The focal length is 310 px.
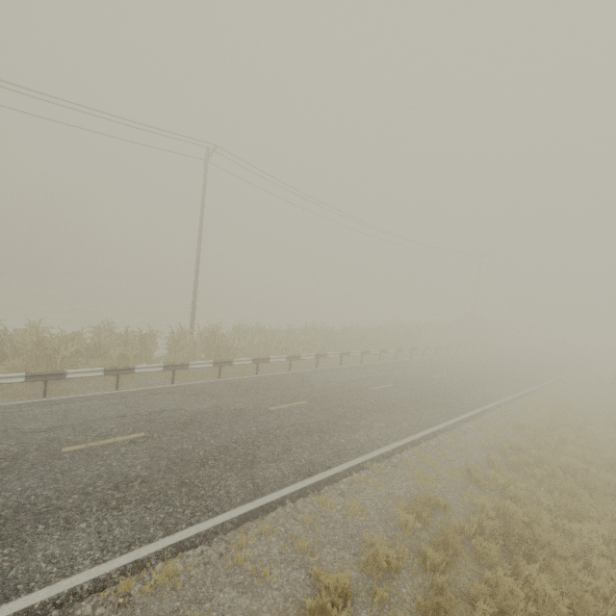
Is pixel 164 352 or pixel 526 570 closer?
pixel 526 570

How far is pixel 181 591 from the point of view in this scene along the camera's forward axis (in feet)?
15.7

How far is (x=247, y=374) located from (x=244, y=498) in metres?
8.76

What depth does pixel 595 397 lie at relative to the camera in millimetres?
20297

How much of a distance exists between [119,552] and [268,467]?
3.45 metres

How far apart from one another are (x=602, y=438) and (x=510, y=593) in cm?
1215

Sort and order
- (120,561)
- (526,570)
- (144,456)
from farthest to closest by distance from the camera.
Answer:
(144,456) → (526,570) → (120,561)

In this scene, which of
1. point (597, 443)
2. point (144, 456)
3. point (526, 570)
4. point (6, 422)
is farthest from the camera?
point (597, 443)

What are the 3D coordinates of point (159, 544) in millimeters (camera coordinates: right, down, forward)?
(-2591, 4118, 5367)

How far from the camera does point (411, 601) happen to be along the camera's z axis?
5156 mm

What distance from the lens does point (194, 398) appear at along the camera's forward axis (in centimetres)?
1116

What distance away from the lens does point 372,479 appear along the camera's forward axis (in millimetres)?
8047

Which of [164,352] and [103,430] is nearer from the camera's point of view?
[103,430]

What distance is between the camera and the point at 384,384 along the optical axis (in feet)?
52.1

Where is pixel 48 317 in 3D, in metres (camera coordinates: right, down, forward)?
(-20.67, 0.73, 24.55)

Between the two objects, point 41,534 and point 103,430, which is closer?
point 41,534

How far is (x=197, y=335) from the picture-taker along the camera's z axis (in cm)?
1634
